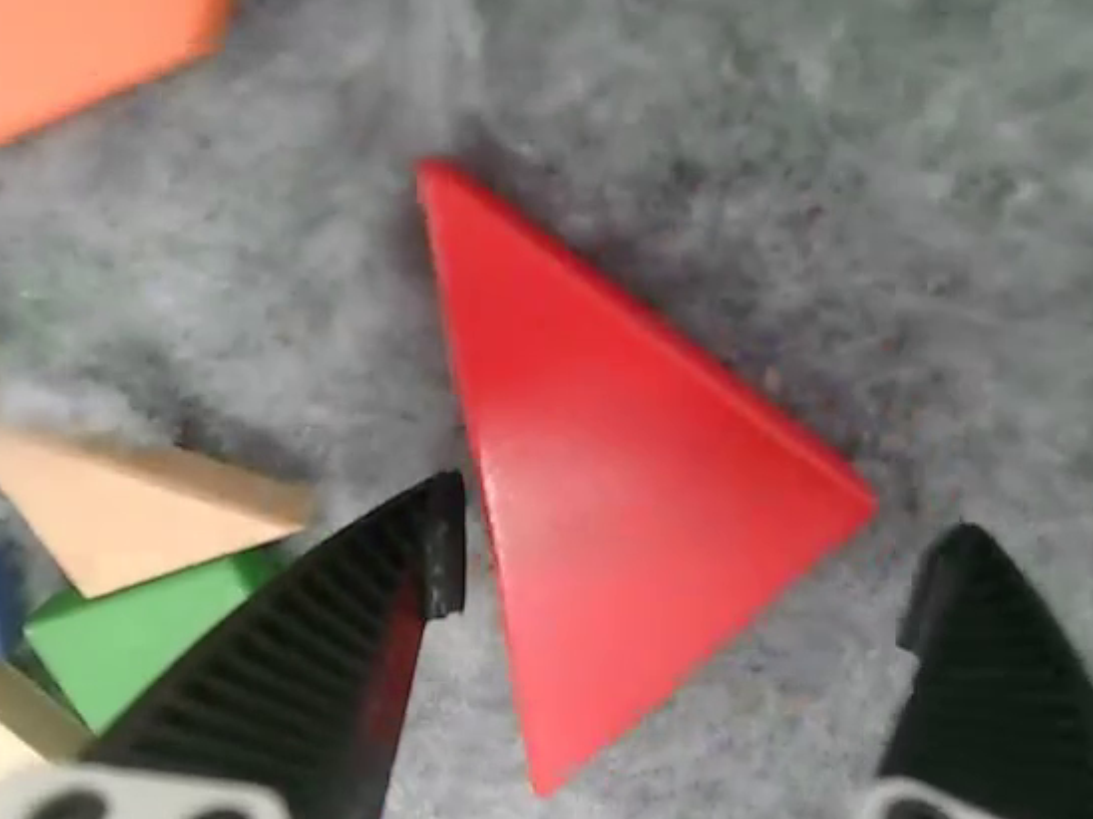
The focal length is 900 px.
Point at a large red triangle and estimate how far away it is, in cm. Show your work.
Pixel: (613, 483)
Opposite edges: (478, 479), (792, 420)
Apparent size = √((792 − 478)² + (479 − 420)²) = 319 px
Physical size ≈ 3.9 cm
Distance from the camera = focal length × physical size ÷ apparent size = 900 × 3.9 ÷ 319 = 11.0 cm
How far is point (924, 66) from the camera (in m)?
0.098
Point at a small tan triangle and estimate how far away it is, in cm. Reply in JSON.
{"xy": [114, 505], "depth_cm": 12.0}
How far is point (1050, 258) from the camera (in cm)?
10.6
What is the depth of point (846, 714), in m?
0.136
